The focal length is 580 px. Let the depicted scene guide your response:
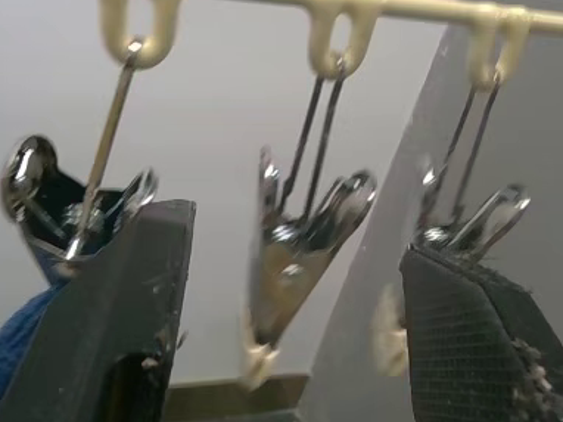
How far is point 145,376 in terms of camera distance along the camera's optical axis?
63 millimetres

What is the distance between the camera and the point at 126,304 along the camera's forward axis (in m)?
0.069

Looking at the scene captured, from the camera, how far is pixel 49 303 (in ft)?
0.233

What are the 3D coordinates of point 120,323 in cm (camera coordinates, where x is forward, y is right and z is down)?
(6.6, -1.9, 1.3)

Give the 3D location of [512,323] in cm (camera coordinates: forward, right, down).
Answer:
(7.4, 2.9, 1.4)

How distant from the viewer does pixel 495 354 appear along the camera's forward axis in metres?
0.073

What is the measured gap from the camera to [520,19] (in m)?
0.164

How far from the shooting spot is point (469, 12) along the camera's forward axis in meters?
0.178

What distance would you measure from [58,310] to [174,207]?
2.8 cm

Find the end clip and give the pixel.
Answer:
(59,204)

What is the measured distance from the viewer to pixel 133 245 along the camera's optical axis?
7.9 cm

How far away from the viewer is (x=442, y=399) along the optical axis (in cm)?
8.1
